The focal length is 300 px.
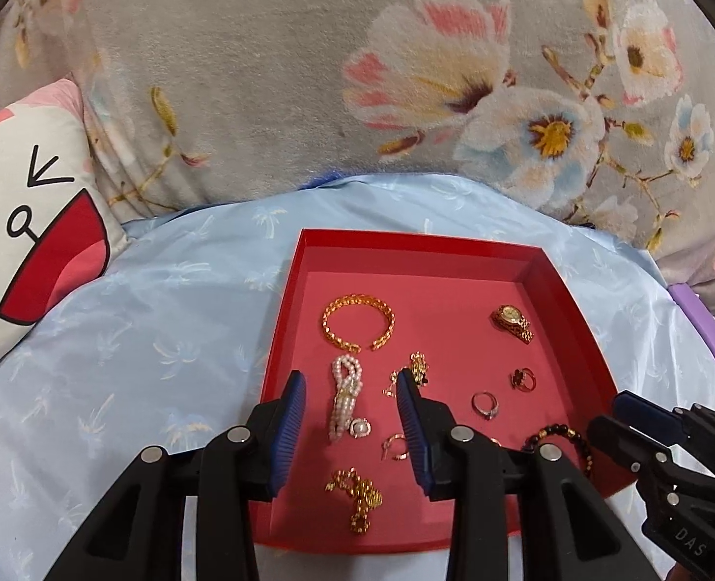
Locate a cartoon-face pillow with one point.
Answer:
(20,254)

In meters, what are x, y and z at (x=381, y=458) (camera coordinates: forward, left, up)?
(0.169, -0.016, -0.105)

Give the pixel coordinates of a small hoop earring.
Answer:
(397, 447)

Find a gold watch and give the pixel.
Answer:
(513,322)

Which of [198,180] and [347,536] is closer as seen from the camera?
[347,536]

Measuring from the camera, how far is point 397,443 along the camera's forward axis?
0.177 metres

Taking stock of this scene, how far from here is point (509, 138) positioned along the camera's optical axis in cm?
30.3

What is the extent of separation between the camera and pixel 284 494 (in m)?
0.146

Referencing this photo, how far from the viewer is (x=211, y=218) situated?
0.338 meters

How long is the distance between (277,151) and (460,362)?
0.304m

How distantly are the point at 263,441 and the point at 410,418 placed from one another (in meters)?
0.048

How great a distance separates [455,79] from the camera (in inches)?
9.99

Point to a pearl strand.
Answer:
(346, 397)

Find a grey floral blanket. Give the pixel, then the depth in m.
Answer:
[350,102], 0.285 m

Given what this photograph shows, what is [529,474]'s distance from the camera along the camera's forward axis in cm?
6.1

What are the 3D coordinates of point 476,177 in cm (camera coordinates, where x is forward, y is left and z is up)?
(35.5, -15.6, 14.8)

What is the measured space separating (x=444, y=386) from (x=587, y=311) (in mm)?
215

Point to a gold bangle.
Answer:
(358, 322)

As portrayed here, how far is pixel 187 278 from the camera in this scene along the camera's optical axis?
0.263m

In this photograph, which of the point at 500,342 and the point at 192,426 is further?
the point at 500,342

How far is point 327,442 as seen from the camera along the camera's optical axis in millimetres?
175

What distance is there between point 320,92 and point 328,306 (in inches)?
9.00
